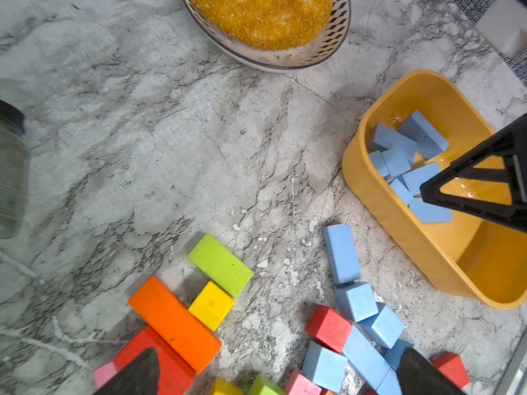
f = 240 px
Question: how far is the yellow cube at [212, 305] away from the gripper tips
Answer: 127 mm

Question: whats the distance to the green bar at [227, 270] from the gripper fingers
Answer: 142 mm

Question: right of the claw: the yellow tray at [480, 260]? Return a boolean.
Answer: true

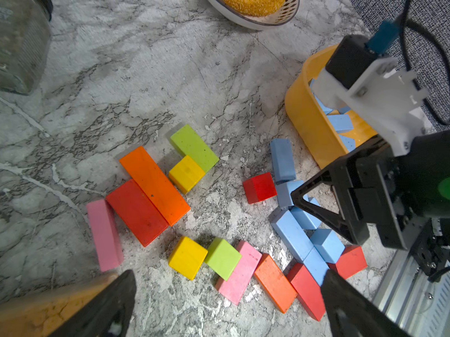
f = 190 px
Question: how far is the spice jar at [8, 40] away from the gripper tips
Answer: 261 mm

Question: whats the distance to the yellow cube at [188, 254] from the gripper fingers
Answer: 102 mm

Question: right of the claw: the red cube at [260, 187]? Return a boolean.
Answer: true

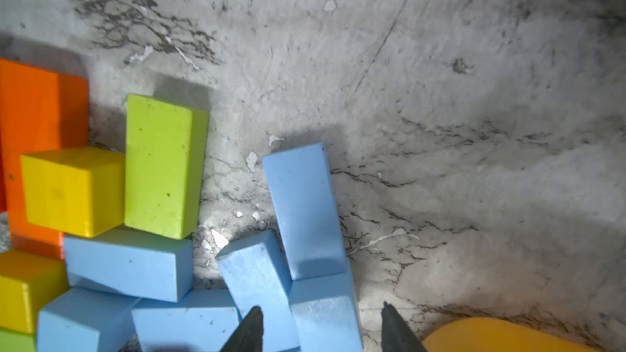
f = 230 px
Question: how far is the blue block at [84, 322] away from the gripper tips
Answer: 121 mm

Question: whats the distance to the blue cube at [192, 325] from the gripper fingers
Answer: 84 mm

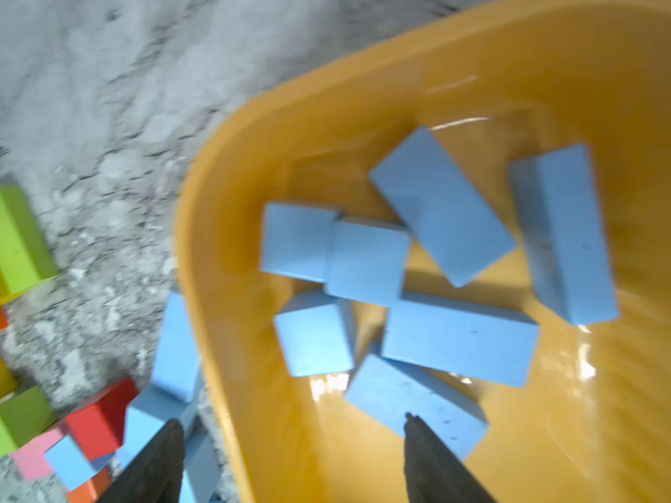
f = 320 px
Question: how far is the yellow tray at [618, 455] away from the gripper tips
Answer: 155 mm

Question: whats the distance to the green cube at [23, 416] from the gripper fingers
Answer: 242 mm

